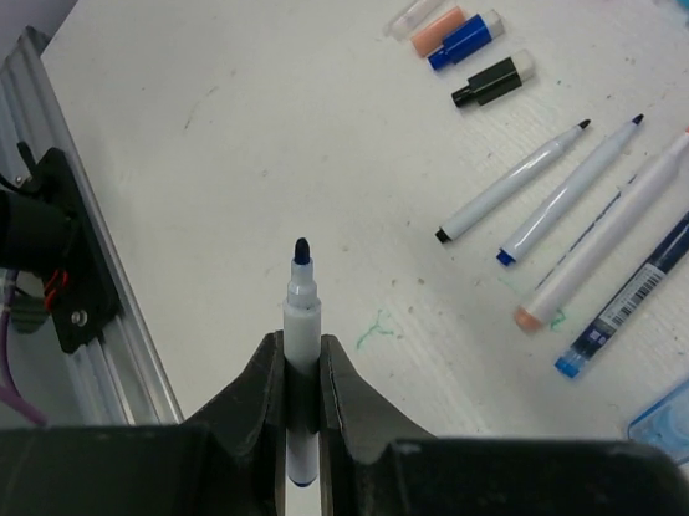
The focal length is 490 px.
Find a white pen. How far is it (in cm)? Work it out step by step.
Location: (605, 154)
Edges: (501, 262), (642, 117)
Size in the image = √((642 − 501)² + (262 − 117)²) = 202 px
Real size ≈ 8.6 cm
Distance = focal length × real size / size in the image = 490 × 8.6 / 202 = 20.9 cm
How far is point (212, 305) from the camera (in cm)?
33.5
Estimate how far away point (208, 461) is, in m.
0.034
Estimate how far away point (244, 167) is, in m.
0.340
